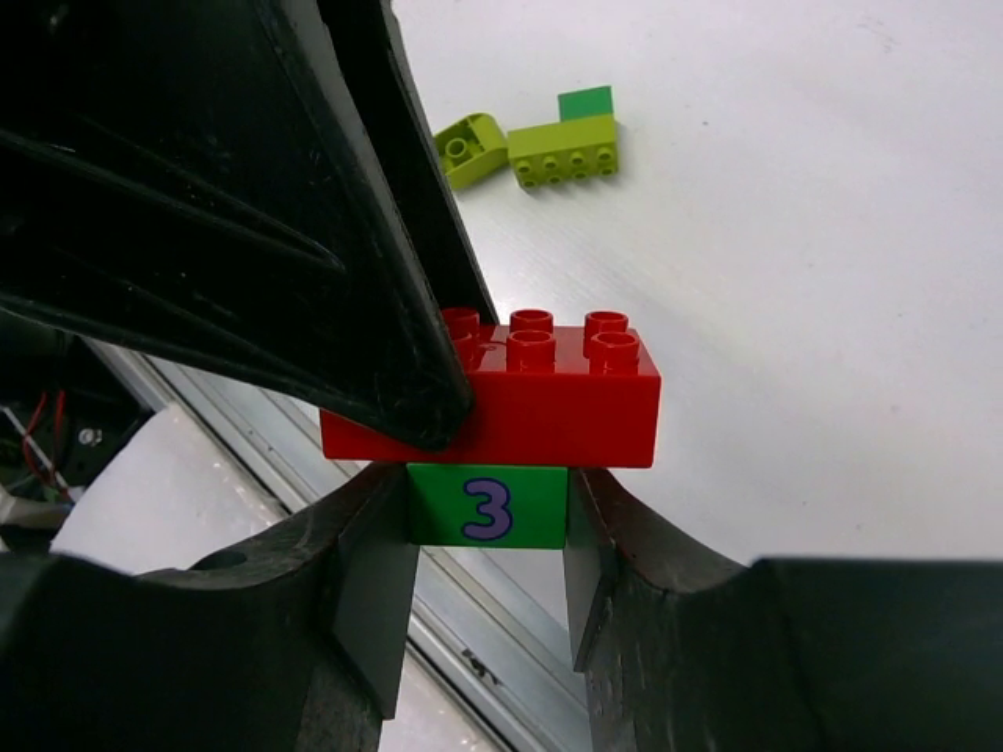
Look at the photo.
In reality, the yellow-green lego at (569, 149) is 0.032 m wide.
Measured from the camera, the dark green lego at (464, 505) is 0.123 m away.
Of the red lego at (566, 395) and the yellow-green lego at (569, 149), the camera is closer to the red lego.
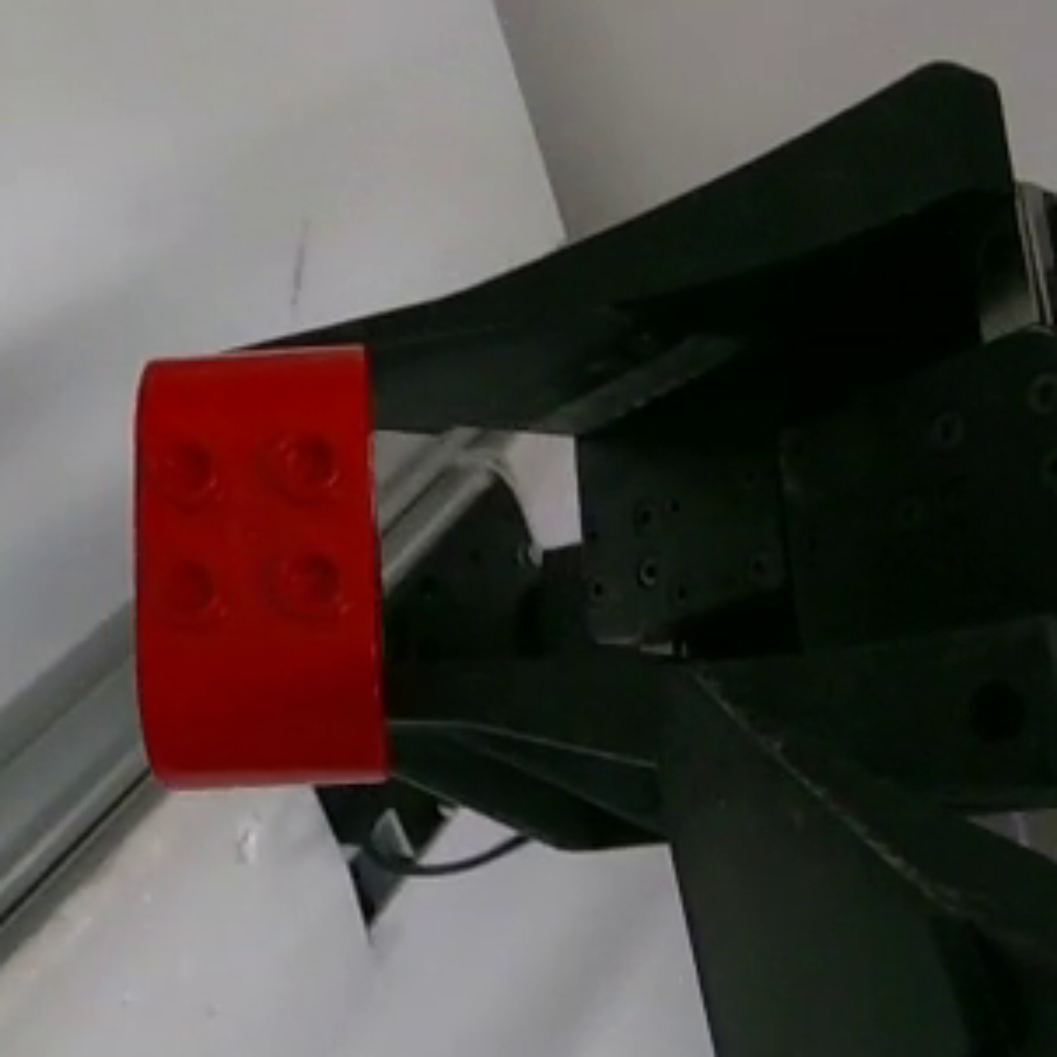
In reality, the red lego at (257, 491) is 0.031 m wide.
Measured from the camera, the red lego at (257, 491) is 0.182 m away.
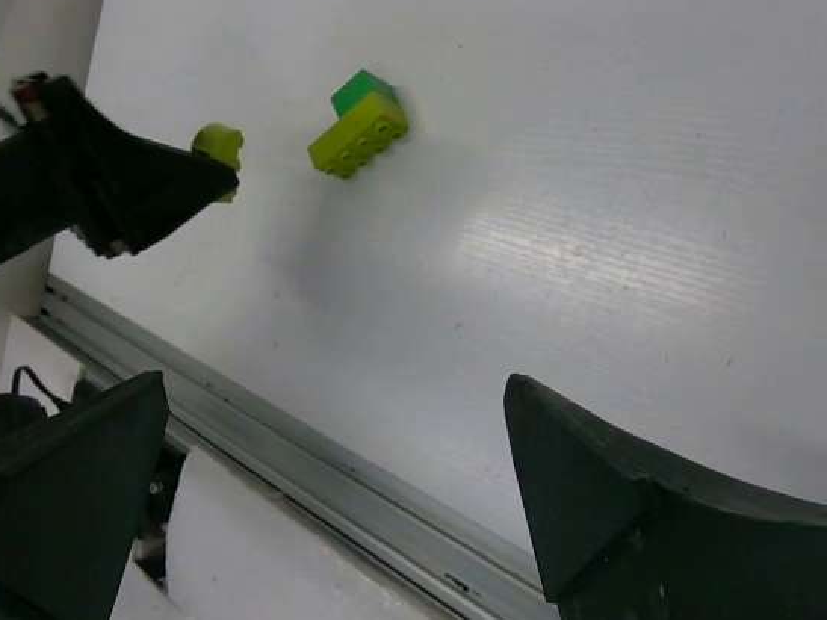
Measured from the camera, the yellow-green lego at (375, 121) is 0.382 m away.
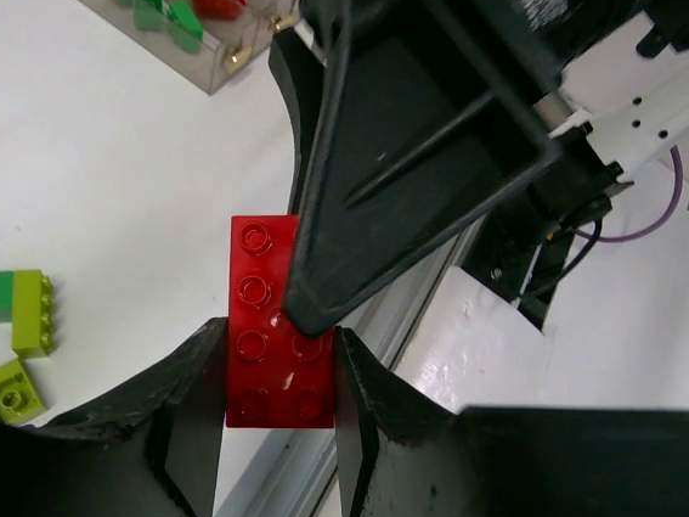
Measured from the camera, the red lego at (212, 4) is 0.564 m away.
